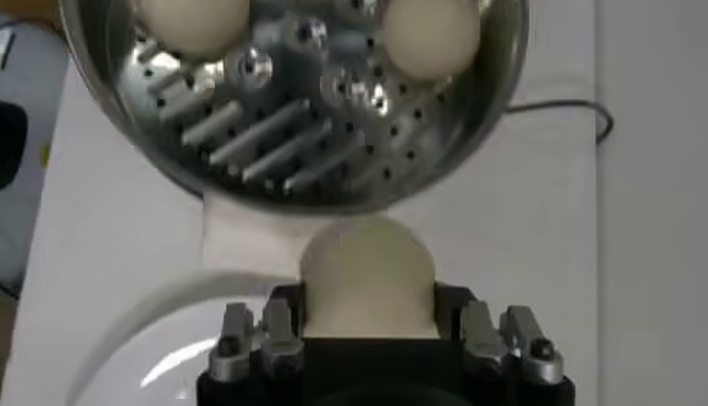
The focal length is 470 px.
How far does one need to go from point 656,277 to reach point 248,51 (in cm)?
44.8

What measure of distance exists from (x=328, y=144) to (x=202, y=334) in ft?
0.735

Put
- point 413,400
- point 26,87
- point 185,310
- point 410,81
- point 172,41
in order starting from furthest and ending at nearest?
point 26,87 → point 185,310 → point 410,81 → point 172,41 → point 413,400

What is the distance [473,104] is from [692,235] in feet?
0.872

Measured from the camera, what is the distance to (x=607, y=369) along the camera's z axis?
1.757 ft

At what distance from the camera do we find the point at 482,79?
0.351m

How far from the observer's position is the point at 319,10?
0.364 m

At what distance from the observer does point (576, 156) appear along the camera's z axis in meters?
0.560

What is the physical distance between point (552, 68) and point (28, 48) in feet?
3.216

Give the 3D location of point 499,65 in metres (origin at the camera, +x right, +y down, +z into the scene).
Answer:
(0.101, -0.096, 0.324)

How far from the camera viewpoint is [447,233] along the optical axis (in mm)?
518

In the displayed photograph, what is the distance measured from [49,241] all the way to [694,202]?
1.995ft

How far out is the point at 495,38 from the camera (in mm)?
332

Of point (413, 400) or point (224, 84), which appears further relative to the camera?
point (224, 84)

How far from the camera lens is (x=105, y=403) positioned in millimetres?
418

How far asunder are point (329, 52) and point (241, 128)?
0.299ft

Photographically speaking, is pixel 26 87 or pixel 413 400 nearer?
pixel 413 400

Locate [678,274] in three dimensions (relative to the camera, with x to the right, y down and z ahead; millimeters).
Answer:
(310, 68, 457)

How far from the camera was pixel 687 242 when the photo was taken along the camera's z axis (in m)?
0.450

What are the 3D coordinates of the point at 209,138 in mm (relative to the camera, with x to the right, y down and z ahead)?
(-104, -46, 337)

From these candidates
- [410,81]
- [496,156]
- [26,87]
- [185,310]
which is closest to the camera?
[410,81]

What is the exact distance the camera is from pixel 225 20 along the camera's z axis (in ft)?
1.045

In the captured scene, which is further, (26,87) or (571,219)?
(26,87)
